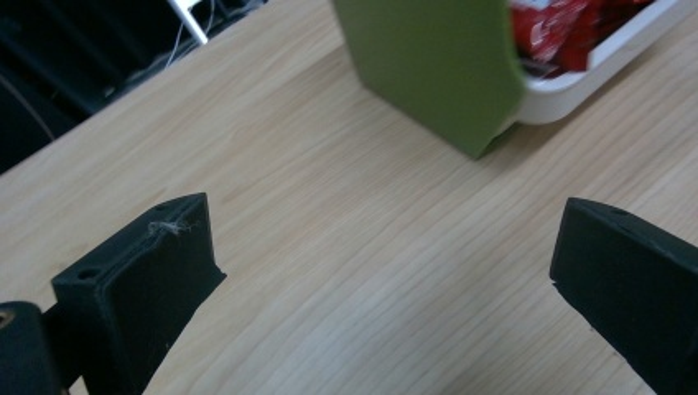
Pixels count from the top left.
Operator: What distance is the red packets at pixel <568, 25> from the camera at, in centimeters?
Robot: 12.7 cm
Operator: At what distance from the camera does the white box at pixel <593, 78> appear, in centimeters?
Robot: 14.1 cm
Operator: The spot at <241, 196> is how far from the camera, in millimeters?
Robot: 247 mm
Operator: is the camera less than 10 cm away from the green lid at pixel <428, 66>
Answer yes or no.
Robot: No
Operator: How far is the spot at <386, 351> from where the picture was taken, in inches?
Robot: 6.3 in
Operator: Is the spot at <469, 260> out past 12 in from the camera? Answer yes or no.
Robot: No
